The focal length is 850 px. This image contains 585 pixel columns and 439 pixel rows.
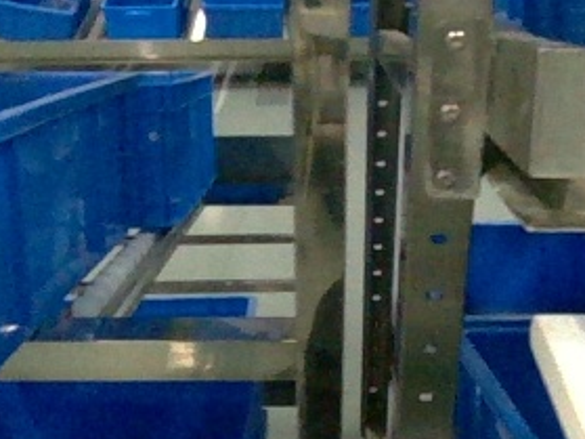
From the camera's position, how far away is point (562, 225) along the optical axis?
0.506 m

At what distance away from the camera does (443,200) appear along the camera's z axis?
0.642 meters

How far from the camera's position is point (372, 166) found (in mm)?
1277

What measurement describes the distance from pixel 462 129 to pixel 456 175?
3.6 cm

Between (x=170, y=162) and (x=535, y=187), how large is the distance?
0.540 meters

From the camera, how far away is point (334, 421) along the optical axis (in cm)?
69.3

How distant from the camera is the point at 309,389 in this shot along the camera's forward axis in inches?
26.72

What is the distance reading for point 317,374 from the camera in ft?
2.218

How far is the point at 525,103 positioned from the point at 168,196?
569 millimetres

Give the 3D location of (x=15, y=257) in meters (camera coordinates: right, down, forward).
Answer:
(-0.197, 0.028, 0.613)

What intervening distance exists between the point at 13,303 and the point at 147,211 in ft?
1.258

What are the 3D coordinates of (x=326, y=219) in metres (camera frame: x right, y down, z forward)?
(0.025, 0.001, 0.622)

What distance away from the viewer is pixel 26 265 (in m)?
0.635

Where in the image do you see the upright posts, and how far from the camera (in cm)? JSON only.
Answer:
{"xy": [422, 274], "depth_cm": 66.9}

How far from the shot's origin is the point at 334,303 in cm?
65.0
